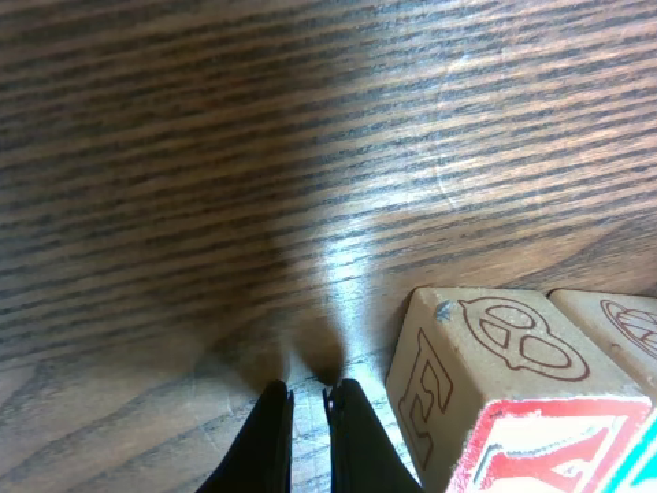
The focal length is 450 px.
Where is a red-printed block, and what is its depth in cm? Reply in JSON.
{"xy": [519, 408], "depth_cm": 6.6}
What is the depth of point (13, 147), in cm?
6.8
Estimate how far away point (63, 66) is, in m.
0.064
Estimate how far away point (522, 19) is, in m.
0.068
